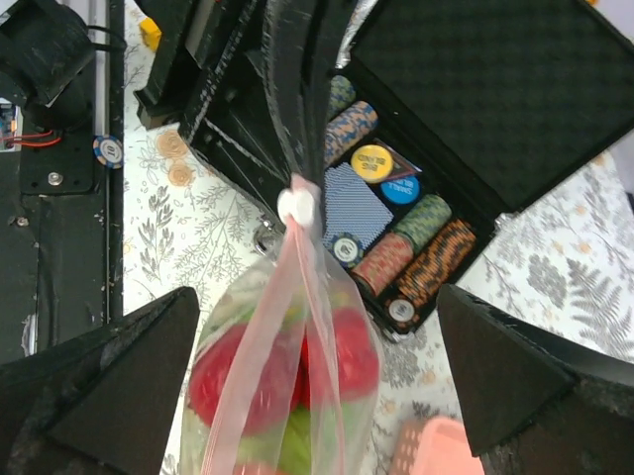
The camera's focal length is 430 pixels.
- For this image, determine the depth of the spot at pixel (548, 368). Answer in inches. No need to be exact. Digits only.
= 3
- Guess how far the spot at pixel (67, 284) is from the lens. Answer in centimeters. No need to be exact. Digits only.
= 43
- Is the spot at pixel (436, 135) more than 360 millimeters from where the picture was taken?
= Yes.
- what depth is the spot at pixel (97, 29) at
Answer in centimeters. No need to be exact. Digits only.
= 51
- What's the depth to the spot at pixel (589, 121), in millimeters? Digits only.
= 447
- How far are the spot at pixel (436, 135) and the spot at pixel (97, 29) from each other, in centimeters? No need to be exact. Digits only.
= 43
